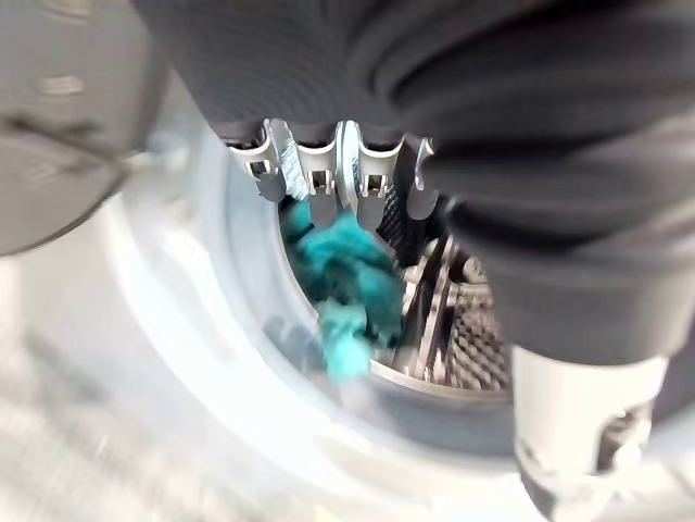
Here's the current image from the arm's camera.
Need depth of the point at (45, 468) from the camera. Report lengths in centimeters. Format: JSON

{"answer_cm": 31}

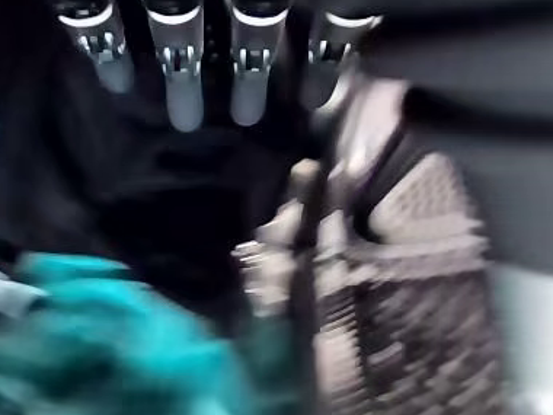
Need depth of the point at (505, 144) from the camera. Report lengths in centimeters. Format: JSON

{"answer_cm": 7}

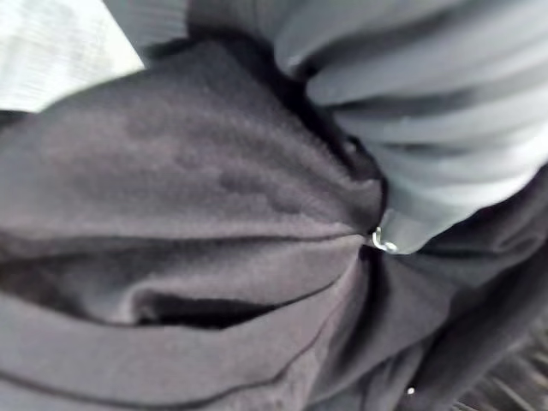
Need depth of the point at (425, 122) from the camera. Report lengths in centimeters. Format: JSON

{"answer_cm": 4}

